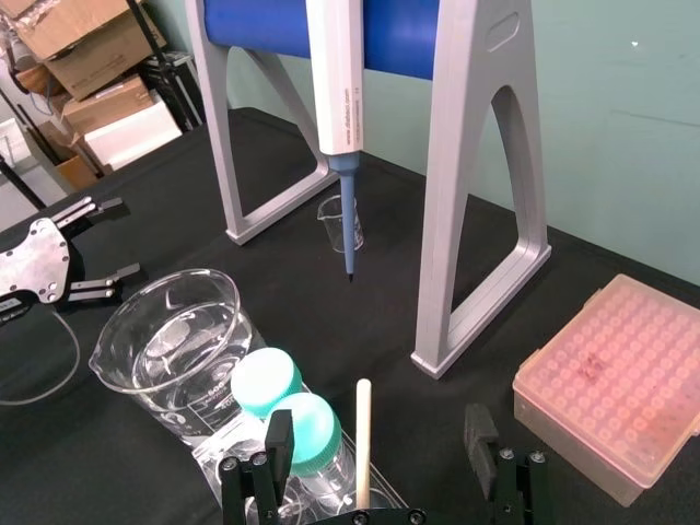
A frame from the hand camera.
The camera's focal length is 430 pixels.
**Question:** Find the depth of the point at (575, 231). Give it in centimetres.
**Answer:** 74.7 centimetres

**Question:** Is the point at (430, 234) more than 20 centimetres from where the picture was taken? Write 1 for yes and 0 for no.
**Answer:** 1

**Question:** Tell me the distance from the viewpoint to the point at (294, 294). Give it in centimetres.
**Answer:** 42.7 centimetres

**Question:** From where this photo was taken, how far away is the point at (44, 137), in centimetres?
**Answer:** 207.2 centimetres

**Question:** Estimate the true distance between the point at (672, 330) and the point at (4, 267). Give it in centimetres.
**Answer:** 49.1 centimetres

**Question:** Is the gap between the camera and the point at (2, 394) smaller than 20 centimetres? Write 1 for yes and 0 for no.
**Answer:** 0

